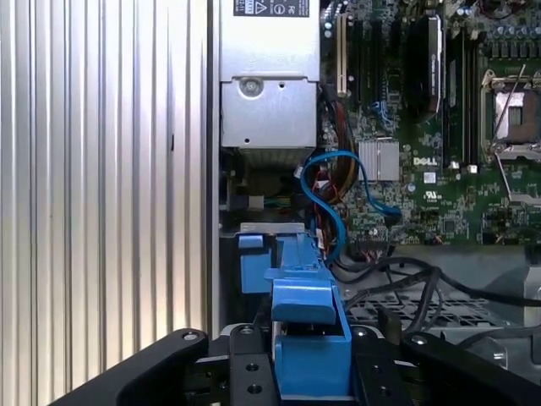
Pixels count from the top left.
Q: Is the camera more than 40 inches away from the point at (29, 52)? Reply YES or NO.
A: NO.
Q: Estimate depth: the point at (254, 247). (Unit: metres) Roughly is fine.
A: Approx. 0.23 metres.
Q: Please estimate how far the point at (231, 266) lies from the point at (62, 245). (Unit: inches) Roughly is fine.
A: Approx. 9 inches.
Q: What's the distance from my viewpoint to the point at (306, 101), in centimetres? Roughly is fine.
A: Approx. 22 centimetres.
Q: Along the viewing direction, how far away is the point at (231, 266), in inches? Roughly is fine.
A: Approx. 10 inches.
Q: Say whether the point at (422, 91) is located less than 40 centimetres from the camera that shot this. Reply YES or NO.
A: YES.
